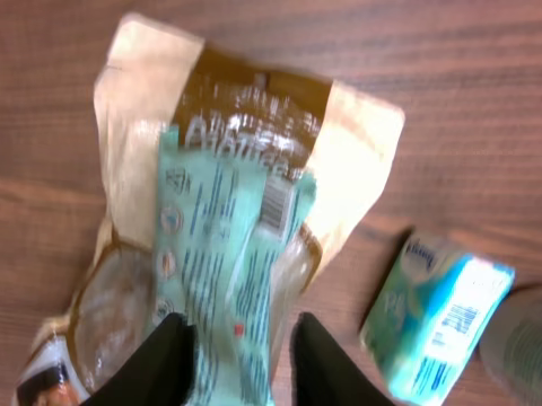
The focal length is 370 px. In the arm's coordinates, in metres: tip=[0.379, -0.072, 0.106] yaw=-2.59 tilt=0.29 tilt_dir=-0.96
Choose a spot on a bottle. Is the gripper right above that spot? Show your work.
Bottle: pixel (535, 347)
Going straight down, the gripper lands at: (232, 258)
Offset right in the image ≈ 0.144 m
Offset up in the image ≈ -0.046 m
Image right, in the arm's axes = (cos(yaw), sin(yaw)) = (cos(-2.59), sin(-2.59)) = (-0.852, -0.524)
Image up, in the arm's axes = (-sin(yaw), cos(yaw)) = (0.524, -0.852)
Move = offset right × image right + offset up × image up = 0.144 × (-0.852, -0.524) + (-0.046) × (0.524, -0.852) = (-0.147, -0.036) m
Target = tip + move = (0.379, -0.072) + (-0.147, -0.036) = (0.232, -0.108) m
Length of the move = √((-0.147)² + (-0.036)²) = 0.151 m
Lined up (within 0.02 m)? 0.151 ≥ 0.02, so no
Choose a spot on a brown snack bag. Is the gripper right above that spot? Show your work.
Brown snack bag: pixel (289, 120)
Going straight down, the gripper lands at: (232, 258)
Offset right in the image ≈ 0.026 m
Offset up in the image ≈ 0.060 m
Image right, in the arm's axes = (cos(yaw), sin(yaw)) = (cos(-2.59), sin(-2.59)) = (-0.852, -0.524)
Image up, in the arm's axes = (-sin(yaw), cos(yaw)) = (0.524, -0.852)
Move = offset right × image right + offset up × image up = 0.026 × (-0.852, -0.524) + 0.060 × (0.524, -0.852) = (0.009, -0.065) m
Target = tip + move = (0.379, -0.072) + (0.009, -0.065) = (0.388, -0.137) m
Length of the move = √(0.009² + (-0.065)²) = 0.066 m
Lined up (within 0.02 m)? 0.066 ≥ 0.02, so no
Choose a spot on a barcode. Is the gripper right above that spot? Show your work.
Barcode: pixel (273, 214)
Going straight down, the gripper lands at: (232, 258)
Offset right in the image ≈ 0.018 m
Offset up in the image ≈ 0.017 m
Image right, in the arm's axes = (cos(yaw), sin(yaw)) = (cos(-2.59), sin(-2.59)) = (-0.852, -0.524)
Image up, in the arm's axes = (-sin(yaw), cos(yaw)) = (0.524, -0.852)
Move = offset right × image right + offset up × image up = 0.018 × (-0.852, -0.524) + 0.017 × (0.524, -0.852) = (-0.006, -0.024) m
Target = tip + move = (0.379, -0.072) + (-0.006, -0.024) = (0.373, -0.096) m
Length of the move = √((-0.006)² + (-0.024)²) = 0.025 m
Lined up (within 0.02 m)? 0.025 ≥ 0.02, so no
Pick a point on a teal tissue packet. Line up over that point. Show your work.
Teal tissue packet: pixel (447, 287)
Going straight down, the gripper lands at: (232, 258)
Offset right in the image ≈ 0.091 m
Offset up in the image ≈ -0.012 m
Image right, in the arm's axes = (cos(yaw), sin(yaw)) = (cos(-2.59), sin(-2.59)) = (-0.852, -0.524)
Image up, in the arm's axes = (-sin(yaw), cos(yaw)) = (0.524, -0.852)
Move = offset right × image right + offset up × image up = 0.091 × (-0.852, -0.524) + (-0.012) × (0.524, -0.852) = (-0.084, -0.037) m
Target = tip + move = (0.379, -0.072) + (-0.084, -0.037) = (0.295, -0.109) m
Length of the move = √((-0.084)² + (-0.037)²) = 0.092 m
Already lined up (within 0.02 m)? 0.092 ≥ 0.02, so no
